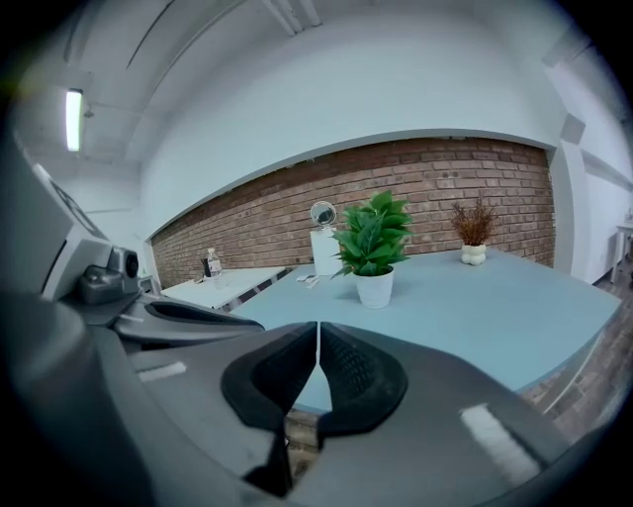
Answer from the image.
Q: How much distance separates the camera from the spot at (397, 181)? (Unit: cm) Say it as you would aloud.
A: Seventy-three centimetres.
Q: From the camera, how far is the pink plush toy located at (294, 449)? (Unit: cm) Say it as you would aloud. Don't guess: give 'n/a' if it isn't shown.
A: n/a
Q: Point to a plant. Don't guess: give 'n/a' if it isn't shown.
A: (373, 244)
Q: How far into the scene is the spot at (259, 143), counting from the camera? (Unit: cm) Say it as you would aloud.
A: Seventy-nine centimetres.
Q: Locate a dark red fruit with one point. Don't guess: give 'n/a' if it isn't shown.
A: n/a
